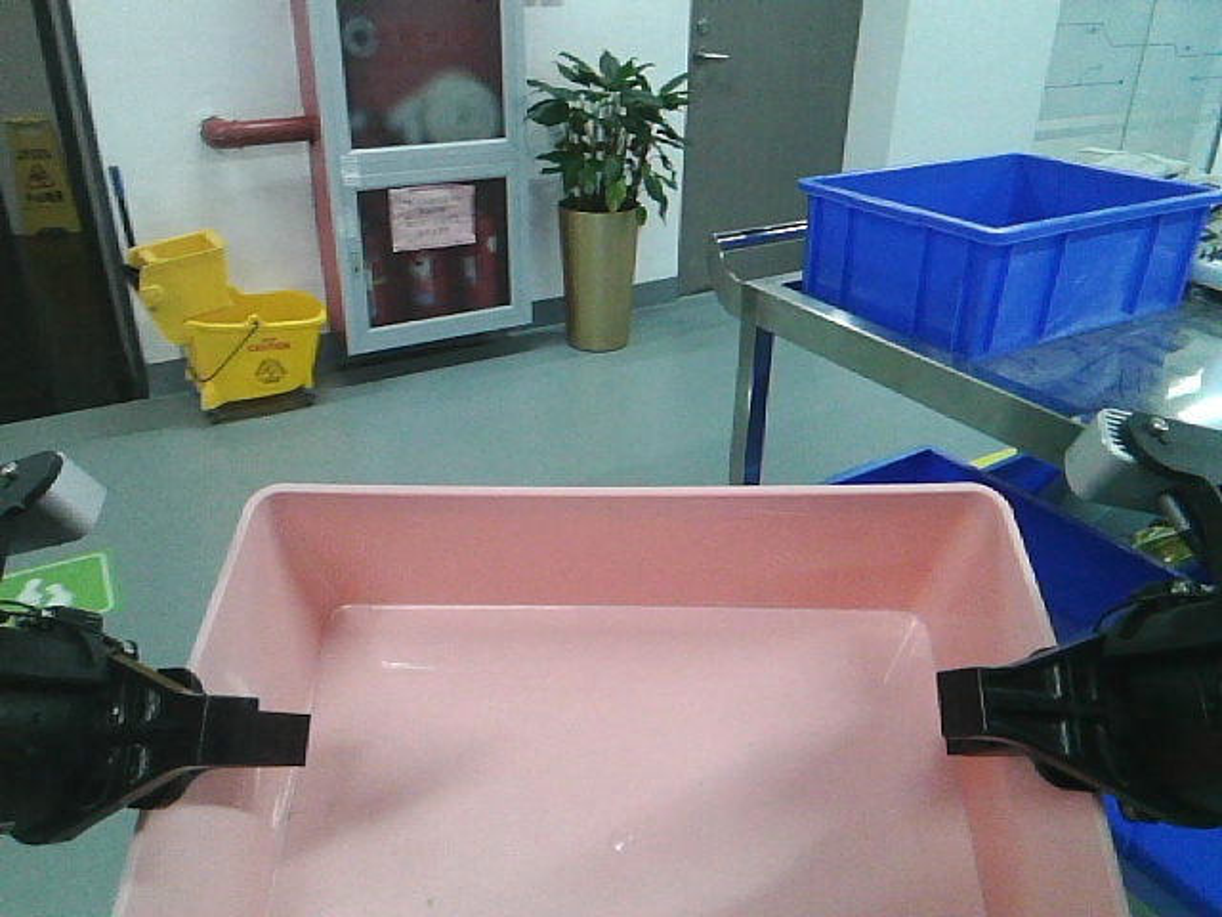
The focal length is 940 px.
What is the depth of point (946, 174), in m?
1.517
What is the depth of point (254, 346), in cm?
305.7
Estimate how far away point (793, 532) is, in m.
0.417
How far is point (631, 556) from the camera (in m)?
0.437
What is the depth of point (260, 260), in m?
3.247
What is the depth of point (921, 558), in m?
0.435
